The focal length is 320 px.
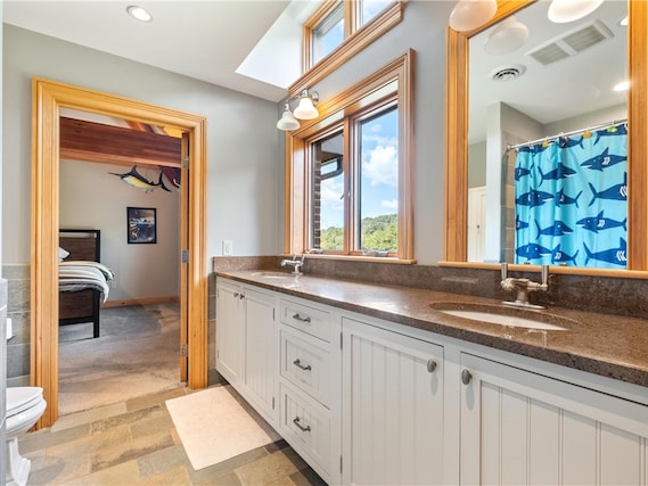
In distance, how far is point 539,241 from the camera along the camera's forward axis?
1253mm

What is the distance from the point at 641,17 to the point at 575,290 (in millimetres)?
897

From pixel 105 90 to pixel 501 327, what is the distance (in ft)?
8.94

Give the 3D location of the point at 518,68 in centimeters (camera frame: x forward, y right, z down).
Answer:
(134, 85, -76)

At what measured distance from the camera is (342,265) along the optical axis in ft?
7.19

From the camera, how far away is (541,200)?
1.28 meters

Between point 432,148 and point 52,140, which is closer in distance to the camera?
point 432,148

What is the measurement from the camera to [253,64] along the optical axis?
8.13 feet

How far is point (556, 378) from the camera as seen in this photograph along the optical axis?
0.67 metres

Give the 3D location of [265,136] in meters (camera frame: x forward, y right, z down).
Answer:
(2.86, -0.51, -0.96)

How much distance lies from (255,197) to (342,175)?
0.82 meters

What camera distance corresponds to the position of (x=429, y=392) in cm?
94

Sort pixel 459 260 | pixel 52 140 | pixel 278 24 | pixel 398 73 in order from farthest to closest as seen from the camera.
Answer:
1. pixel 278 24
2. pixel 52 140
3. pixel 398 73
4. pixel 459 260

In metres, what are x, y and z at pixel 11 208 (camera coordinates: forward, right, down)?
(1.96, -1.85, -0.20)

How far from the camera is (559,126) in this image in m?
1.21

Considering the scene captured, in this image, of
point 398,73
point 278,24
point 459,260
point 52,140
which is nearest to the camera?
point 459,260

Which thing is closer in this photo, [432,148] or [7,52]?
[432,148]

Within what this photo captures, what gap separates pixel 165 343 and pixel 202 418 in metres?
1.76

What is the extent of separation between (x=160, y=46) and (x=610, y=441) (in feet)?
9.20

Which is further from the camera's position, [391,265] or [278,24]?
[278,24]

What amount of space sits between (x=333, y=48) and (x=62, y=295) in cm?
398

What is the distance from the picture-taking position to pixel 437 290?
1.53 m

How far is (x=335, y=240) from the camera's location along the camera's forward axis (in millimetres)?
2541
